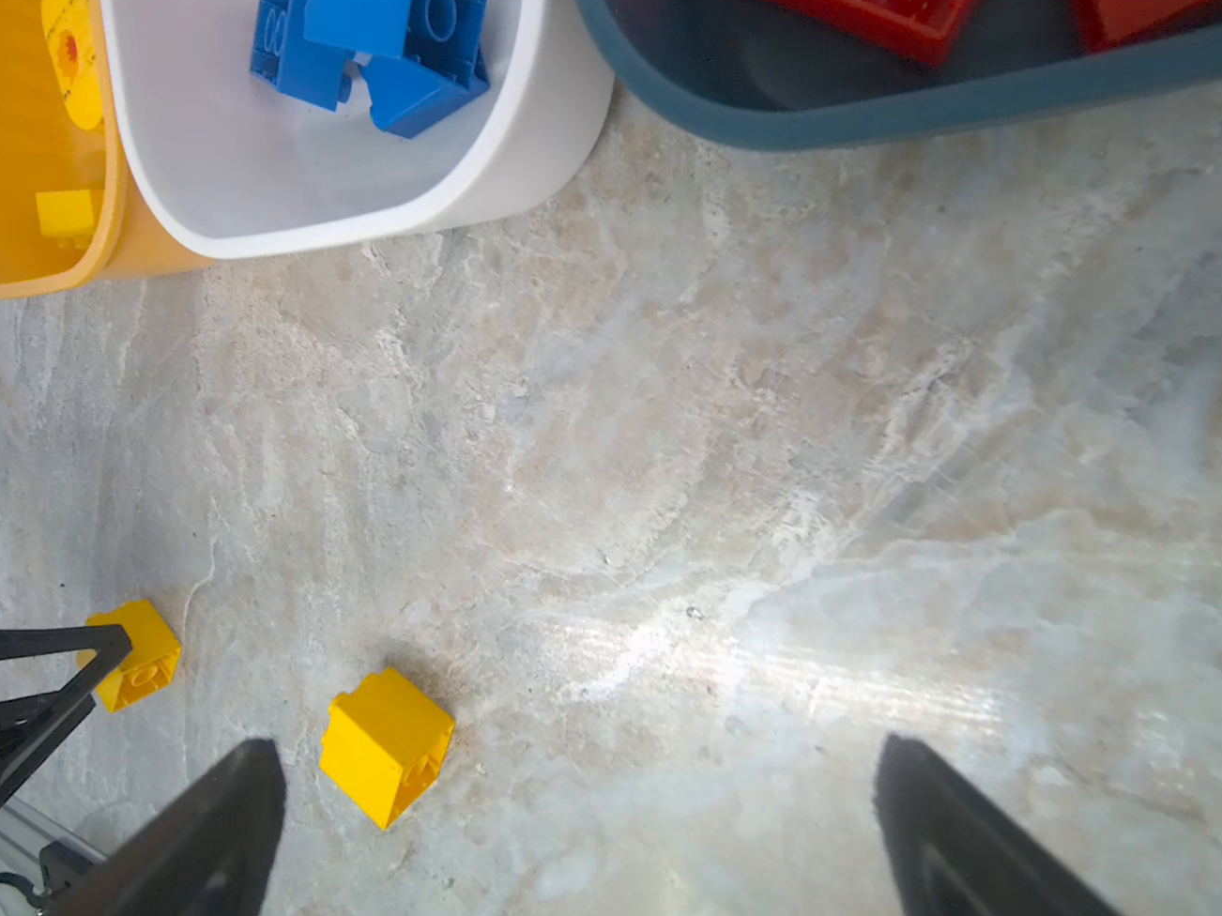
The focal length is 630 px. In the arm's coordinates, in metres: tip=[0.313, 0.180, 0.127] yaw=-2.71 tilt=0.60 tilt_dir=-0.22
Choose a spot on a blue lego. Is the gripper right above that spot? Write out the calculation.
Blue lego: pixel (305, 68)
Going straight down, the gripper lands at: (750, 547)
Error right in the picture ≈ -0.138 m
Error up in the picture ≈ 0.142 m
Picture right, in the arm's axes = (cos(yaw), sin(yaw)) = (cos(-2.71), sin(-2.71)) = (-0.908, -0.418)
Picture up, in the arm's axes = (-sin(yaw), cos(yaw)) = (0.418, -0.908)
Move = error right × picture right + error up × picture up = -0.138 × (-0.908, -0.418) + 0.142 × (0.418, -0.908) = (0.185, -0.071) m
New position = tip + move = (0.313, 0.180) + (0.185, -0.071) = (0.498, 0.109) m
Length of the move = √(0.185² + (-0.071)²) = 0.198 m
Lined up (within 0.02 m)? 0.198 ≥ 0.02, so no
